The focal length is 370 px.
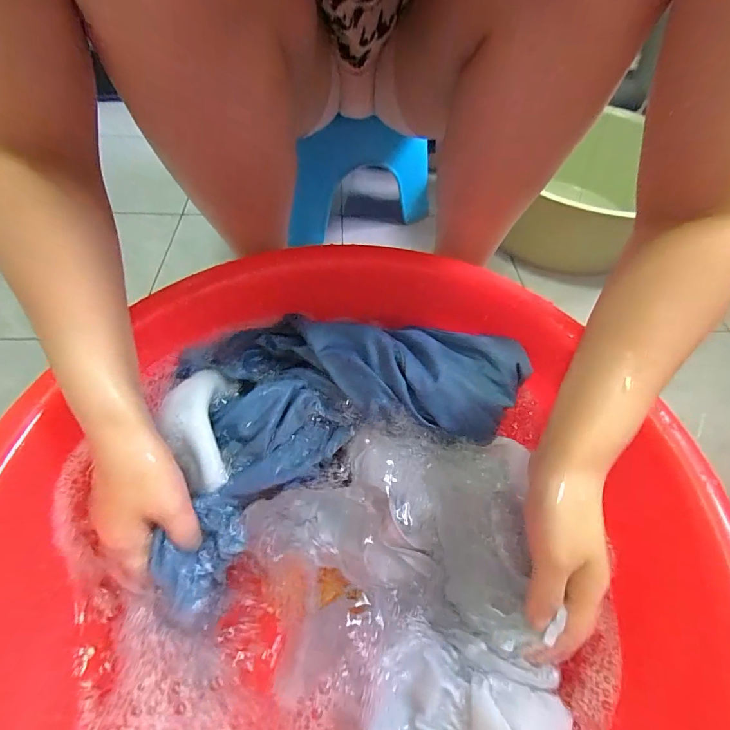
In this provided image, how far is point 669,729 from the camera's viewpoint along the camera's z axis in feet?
0.719

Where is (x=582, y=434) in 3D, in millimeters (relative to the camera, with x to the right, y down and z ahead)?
(152, 48, 260)

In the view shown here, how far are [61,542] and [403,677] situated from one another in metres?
0.271

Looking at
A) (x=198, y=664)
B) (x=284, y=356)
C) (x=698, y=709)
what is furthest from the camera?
(x=284, y=356)

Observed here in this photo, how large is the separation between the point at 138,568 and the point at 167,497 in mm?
62

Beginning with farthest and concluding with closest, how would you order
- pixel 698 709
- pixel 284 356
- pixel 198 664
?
pixel 284 356
pixel 198 664
pixel 698 709

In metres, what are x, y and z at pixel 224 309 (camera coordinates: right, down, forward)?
(-0.146, -0.058, 0.387)

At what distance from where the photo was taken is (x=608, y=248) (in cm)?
54.6

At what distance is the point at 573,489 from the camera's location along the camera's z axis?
0.827ft

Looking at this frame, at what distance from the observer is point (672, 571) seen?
0.840 ft

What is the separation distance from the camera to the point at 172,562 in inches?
11.28

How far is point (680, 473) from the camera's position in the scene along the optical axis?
0.274 m

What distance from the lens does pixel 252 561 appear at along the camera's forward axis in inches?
12.16

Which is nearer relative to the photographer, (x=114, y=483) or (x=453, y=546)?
(x=114, y=483)

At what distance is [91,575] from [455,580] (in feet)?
0.941

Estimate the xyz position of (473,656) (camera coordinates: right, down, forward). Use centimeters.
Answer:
(7.7, 20.7, 26.5)

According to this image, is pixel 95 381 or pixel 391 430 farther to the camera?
pixel 391 430

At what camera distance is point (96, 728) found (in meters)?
0.244

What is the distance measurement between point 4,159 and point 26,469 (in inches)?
8.18

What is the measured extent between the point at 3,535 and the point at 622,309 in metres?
0.460

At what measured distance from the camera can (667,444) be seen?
28.6cm

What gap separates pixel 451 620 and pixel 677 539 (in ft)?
0.563
